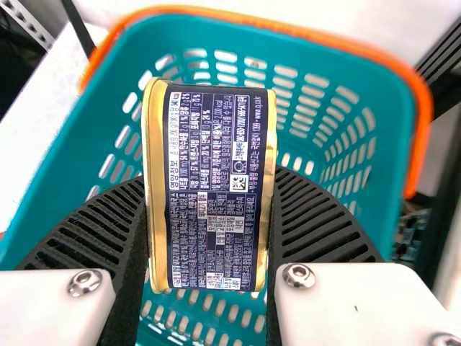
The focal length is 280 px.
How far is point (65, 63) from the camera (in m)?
0.586
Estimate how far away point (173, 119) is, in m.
0.101
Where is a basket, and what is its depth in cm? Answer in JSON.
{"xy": [353, 106], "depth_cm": 28.5}
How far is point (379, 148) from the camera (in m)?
0.232
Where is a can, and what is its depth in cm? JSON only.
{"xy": [209, 136], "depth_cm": 10.3}
